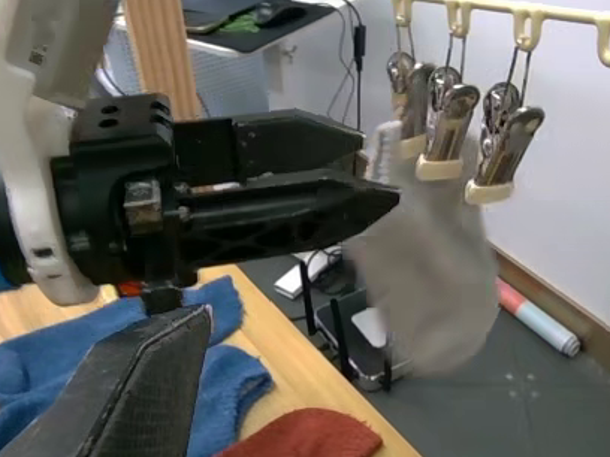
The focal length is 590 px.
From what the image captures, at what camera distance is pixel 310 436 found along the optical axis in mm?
350

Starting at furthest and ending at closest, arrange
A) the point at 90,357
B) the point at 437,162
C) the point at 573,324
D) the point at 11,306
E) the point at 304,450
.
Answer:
the point at 573,324 → the point at 11,306 → the point at 304,450 → the point at 437,162 → the point at 90,357

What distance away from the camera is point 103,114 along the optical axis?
195 millimetres

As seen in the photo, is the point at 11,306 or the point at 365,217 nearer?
the point at 365,217

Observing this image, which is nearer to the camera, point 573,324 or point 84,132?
point 84,132

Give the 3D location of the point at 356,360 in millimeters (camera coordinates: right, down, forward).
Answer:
(101, 257, 1126)

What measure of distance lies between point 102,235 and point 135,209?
0.044ft

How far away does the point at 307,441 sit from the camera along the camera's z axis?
1.140 ft

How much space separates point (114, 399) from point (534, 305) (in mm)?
1330

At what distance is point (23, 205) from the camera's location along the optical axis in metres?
0.174

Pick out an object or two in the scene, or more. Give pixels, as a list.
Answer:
- grey sock [426,269]

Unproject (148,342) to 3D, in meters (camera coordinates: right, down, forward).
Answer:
(-0.021, 0.016, 0.082)

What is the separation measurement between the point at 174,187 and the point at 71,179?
29 mm

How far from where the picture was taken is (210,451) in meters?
0.345

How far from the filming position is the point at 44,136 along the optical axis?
6.77 inches

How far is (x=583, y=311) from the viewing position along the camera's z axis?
116.1cm

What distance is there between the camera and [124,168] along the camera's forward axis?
17.9cm

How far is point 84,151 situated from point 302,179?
0.064m
